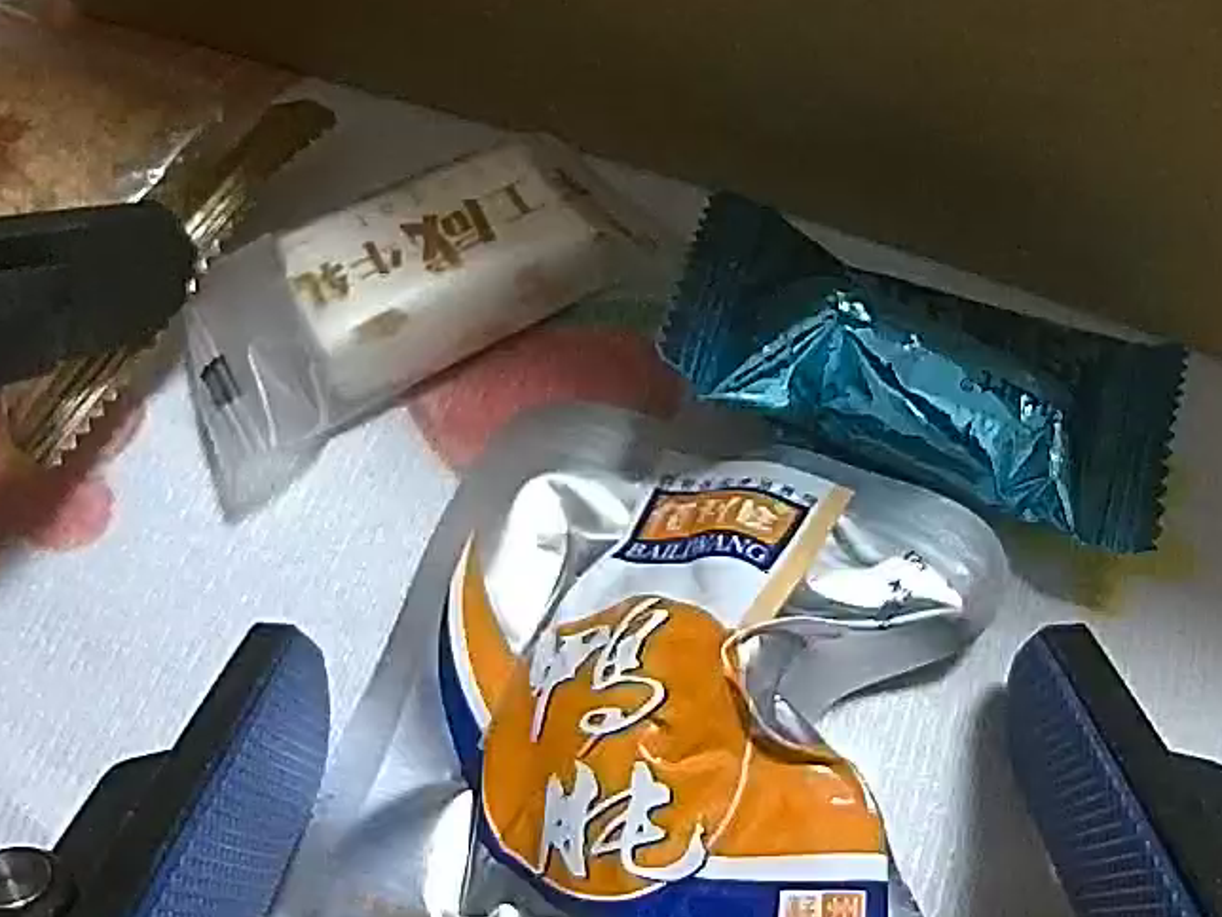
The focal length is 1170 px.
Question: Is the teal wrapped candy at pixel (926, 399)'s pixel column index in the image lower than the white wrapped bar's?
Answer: no

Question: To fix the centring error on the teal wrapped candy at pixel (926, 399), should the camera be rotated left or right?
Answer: right

